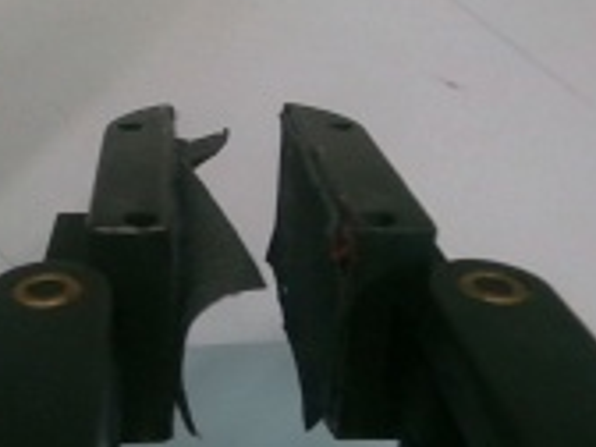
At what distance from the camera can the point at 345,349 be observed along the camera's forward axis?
3.52 inches

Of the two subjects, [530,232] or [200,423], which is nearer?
[200,423]

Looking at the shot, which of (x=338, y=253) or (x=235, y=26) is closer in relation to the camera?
(x=338, y=253)

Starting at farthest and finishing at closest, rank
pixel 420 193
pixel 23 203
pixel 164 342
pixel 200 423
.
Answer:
pixel 420 193 → pixel 23 203 → pixel 200 423 → pixel 164 342

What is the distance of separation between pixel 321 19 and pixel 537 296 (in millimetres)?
122

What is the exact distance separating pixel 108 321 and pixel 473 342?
1.35 inches

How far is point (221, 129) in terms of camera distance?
17.3 cm

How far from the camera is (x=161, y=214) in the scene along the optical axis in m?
0.09

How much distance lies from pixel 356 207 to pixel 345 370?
1.9 centimetres

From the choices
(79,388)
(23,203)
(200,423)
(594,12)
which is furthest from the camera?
(594,12)

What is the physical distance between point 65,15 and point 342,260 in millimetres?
117

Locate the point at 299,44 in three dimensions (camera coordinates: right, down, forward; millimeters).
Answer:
(0, -43, 186)

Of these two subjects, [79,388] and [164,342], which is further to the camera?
[164,342]

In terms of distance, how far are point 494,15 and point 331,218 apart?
5.02 inches

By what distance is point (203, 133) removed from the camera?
17.5 centimetres

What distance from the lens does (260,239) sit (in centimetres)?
17.1

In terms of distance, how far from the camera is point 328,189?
0.312 feet

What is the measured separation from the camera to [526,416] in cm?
6.5

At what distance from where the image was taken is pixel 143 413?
87 mm

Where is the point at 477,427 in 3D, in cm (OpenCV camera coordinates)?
(1.5, 1.8, 7.0)

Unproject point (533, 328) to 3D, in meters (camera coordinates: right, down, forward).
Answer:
(0.022, 0.010, 0.077)

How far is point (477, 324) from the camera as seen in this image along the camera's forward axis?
0.08 meters
